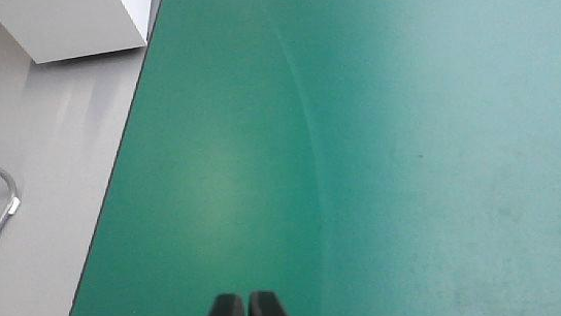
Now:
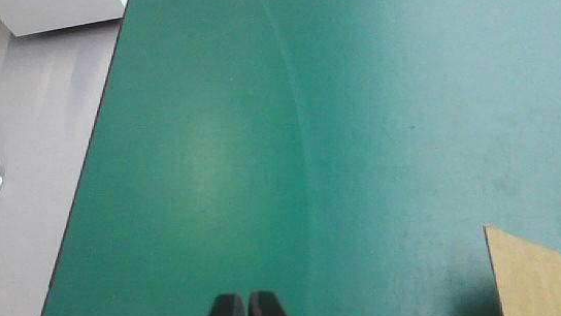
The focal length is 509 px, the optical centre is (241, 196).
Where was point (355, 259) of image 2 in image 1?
[366, 280]
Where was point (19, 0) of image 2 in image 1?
[41, 29]
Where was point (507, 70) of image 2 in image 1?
[511, 103]
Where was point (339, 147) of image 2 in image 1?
[351, 173]
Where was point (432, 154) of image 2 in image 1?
[440, 181]
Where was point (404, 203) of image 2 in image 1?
[413, 228]
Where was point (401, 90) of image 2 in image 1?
[410, 120]
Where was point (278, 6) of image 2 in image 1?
[294, 41]
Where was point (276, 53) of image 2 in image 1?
[292, 84]
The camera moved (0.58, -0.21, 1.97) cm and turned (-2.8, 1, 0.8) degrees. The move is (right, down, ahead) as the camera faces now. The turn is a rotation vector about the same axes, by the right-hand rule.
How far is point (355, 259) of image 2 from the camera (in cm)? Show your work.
Same point in image 1: (366, 280)
Lens distortion: small
With the camera's turn undone = (366, 280) rotated by (2.8, -1, -0.8) degrees = (357, 253)
Shift in y = 253 - 259 = -6 px, too small to triangulate
Depth by eye ≈ 32.4 cm
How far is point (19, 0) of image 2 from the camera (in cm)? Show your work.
Same point in image 1: (41, 29)
Lens distortion: small
With the camera's turn undone = (41, 29) rotated by (2.8, -1, -0.8) degrees = (25, 3)
Shift in x = 25 - 19 = 6 px, too small to triangulate
Depth by eye ≈ 131.7 cm
